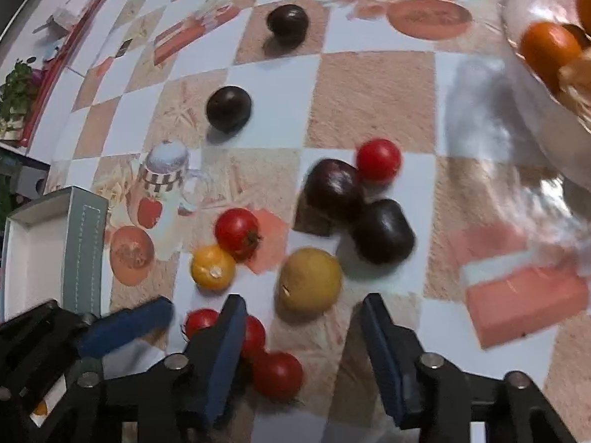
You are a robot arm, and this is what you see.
Query: If the red tomato seen at (378, 162) slid steadily rightward across the picture while the yellow tomato seen at (211, 264) stayed put, would their side-to-side gap shrink at first?
(A) no
(B) yes
Result: A
Query: Someone faces the lens and wants the red tomato seen at (378, 162). Starting from the yellow tomato seen at (211, 264), which way should they reach, their left or right?
(A) right
(B) left
Result: B
